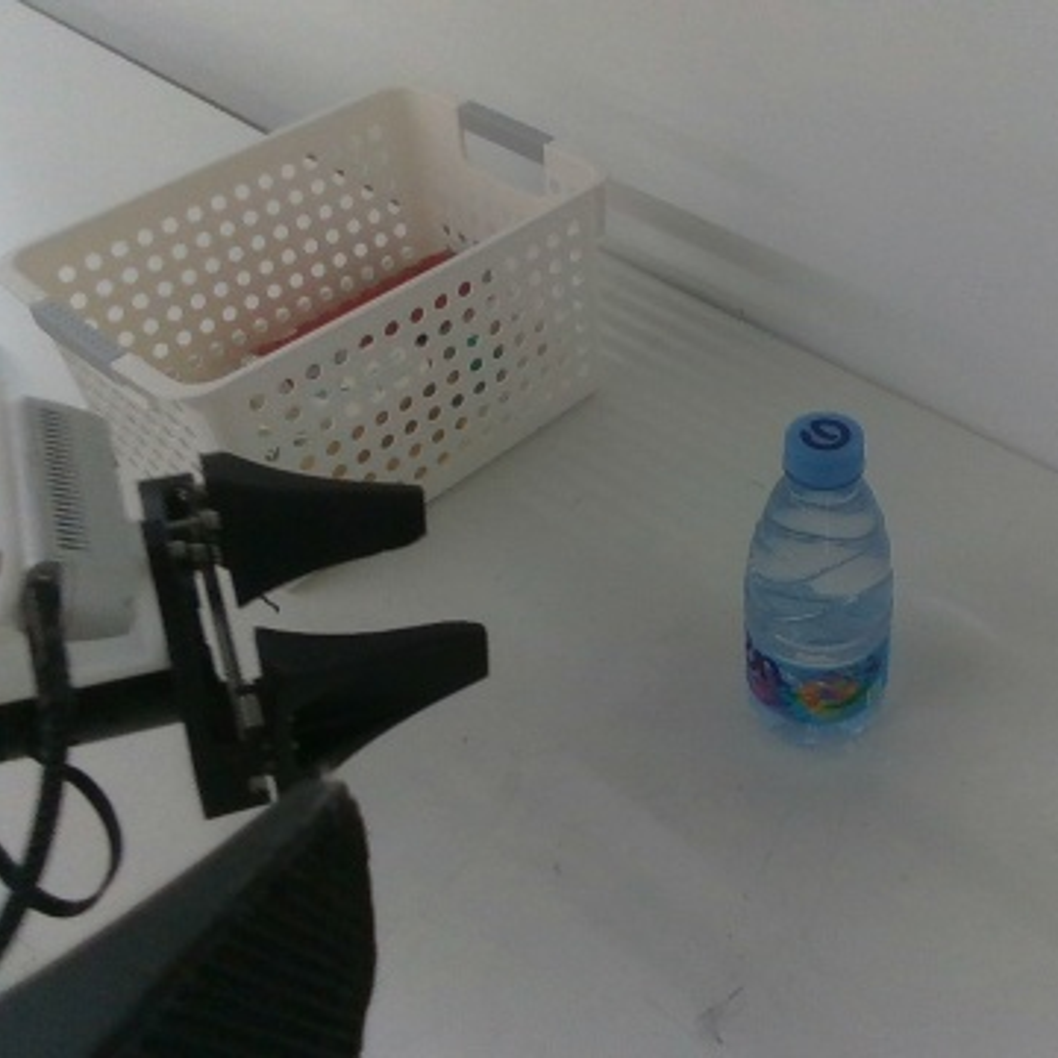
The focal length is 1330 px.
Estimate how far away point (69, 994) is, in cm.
8.1
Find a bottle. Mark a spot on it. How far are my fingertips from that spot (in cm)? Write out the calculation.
Where the fingertips would meet: pixel (776, 882), depth ≈ 11.9 cm
Bottle: pixel (815, 589), depth ≈ 52.6 cm
Forward = object depth - fingertip depth = 52.6 - 11.9 = 40.7 cm
Right of the fingertips ≈ 3.8 cm
Down from the fingertips ≈ -0.7 cm
Straight-line distance = √(forward² + right² + down²) = √(40.7² + 3.8² + (-0.7)²) = 40.9 cm
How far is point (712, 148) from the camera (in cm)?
77.7
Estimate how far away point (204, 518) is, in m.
0.414
